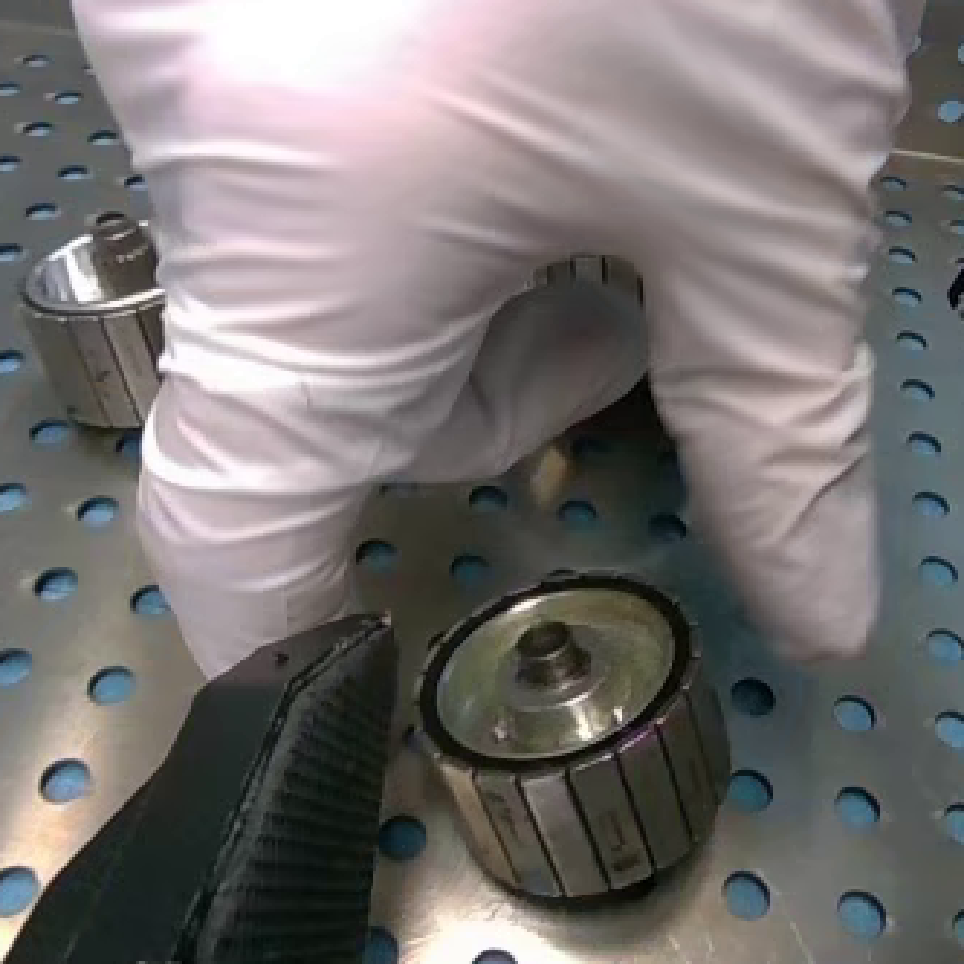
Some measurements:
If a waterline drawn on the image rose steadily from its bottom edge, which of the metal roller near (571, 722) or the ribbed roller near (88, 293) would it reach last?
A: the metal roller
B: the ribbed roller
B: the ribbed roller
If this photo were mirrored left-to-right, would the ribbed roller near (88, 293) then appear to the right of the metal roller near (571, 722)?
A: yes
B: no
A: yes
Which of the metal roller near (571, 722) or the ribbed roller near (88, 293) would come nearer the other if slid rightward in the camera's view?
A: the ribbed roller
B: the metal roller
A: the ribbed roller
